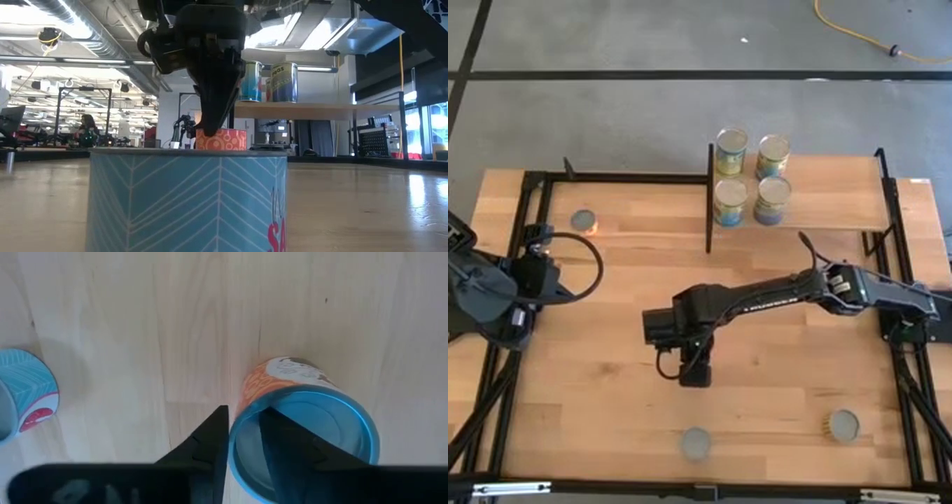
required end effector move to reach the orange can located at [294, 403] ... 22 mm right, 8 mm up, 2 mm back
